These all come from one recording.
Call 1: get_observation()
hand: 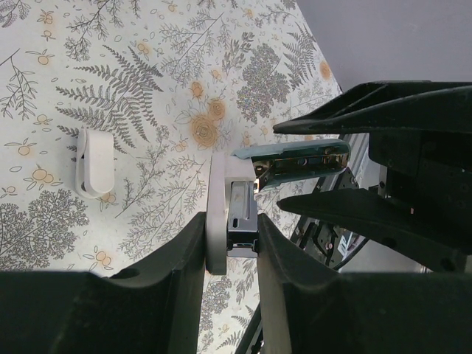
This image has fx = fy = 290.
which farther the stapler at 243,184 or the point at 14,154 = point at 14,154
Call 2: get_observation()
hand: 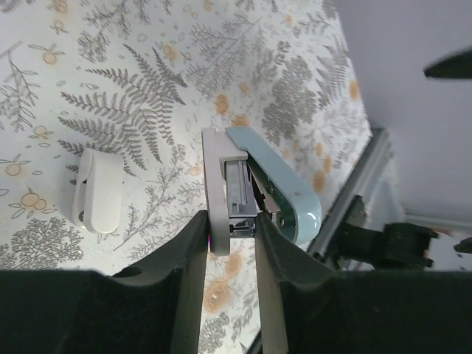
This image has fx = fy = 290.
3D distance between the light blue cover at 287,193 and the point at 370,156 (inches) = 23
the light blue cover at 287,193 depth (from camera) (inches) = 5
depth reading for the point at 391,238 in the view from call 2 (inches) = 18
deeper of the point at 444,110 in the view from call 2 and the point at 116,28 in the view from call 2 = point at 444,110 in the view from call 2
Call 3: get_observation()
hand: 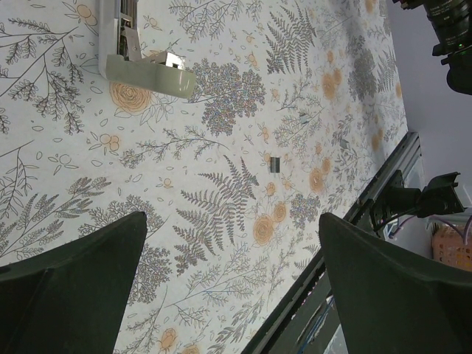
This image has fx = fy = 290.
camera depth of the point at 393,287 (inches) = 3
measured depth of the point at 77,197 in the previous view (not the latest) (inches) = 9
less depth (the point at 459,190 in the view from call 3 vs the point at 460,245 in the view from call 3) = point at 459,190 in the view from call 3
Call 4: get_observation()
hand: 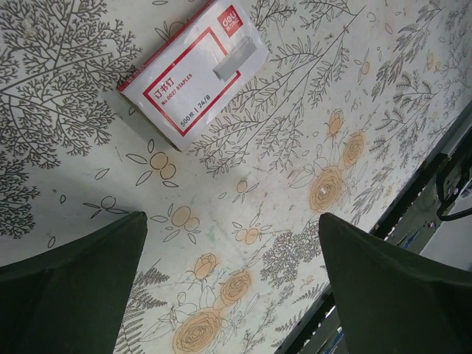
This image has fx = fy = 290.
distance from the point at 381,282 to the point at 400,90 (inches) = 9
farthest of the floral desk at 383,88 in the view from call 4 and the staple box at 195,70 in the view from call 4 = floral desk
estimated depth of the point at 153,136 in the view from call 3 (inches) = 11
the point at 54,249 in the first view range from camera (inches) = 10
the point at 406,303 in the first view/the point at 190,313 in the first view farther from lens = point at 190,313 in the first view
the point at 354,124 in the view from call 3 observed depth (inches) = 23
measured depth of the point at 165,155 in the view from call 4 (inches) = 6
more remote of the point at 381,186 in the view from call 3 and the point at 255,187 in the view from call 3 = point at 381,186 in the view from call 3
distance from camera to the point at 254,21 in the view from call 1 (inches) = 19
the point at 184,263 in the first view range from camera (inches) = 3
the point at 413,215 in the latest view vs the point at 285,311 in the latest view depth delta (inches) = 4
